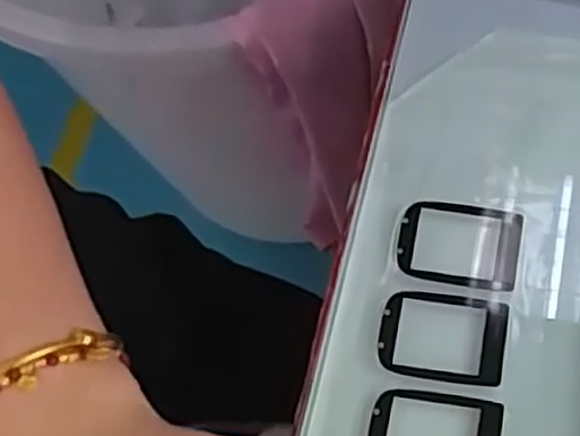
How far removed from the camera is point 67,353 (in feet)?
0.99

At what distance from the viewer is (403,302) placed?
328 mm

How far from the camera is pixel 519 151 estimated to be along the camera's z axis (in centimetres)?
34.2

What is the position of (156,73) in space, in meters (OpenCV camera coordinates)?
(-0.094, -0.110, 0.678)

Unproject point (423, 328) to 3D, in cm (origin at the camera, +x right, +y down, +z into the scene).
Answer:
(5.6, 4.6, 32.2)

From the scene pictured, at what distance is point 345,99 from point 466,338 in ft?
1.18

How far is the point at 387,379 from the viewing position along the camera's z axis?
1.037ft

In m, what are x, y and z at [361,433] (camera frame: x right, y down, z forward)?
(0.029, 0.084, 0.309)

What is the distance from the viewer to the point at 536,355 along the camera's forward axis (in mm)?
306

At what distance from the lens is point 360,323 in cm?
32.7

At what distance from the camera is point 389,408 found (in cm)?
31.2

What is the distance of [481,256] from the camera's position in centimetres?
32.6

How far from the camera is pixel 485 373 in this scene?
309 millimetres
